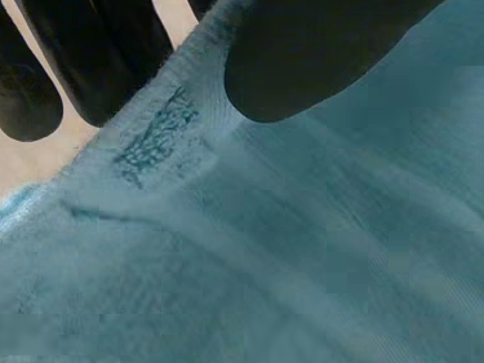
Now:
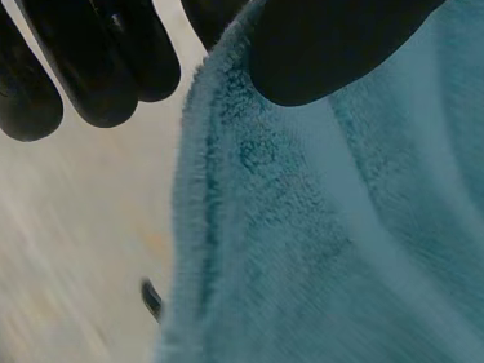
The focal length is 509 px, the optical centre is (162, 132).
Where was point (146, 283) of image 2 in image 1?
hidden
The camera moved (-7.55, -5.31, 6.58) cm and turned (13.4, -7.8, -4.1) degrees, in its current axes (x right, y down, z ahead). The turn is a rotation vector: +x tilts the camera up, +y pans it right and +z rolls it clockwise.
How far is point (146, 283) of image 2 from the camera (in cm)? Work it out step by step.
In image 1: hidden, so can't triangulate
Estimated depth ~ 56.5 cm
